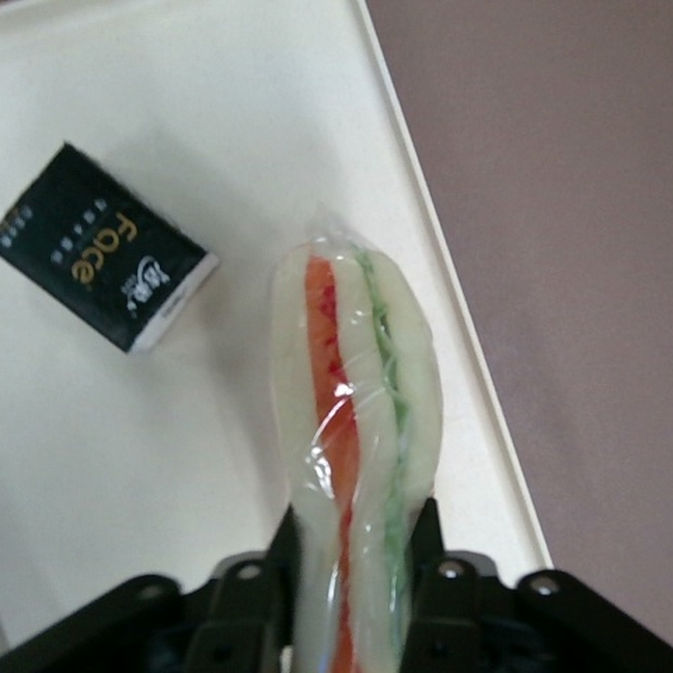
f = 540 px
Query: If you measured the small black box located at x=98, y=268 with a tape, what would you get along its longest side? Use inches. A rough figure will do.
Result: 3 inches.
Query: Find the true width of the small black box located at x=98, y=268. Use inches. A rough figure will do.
Result: 2 inches.
Query: how far is the small black box located at x=98, y=268 from the cream tray located at x=60, y=449 in real life
Use inches. A rough figure will do.
Result: 4 inches.
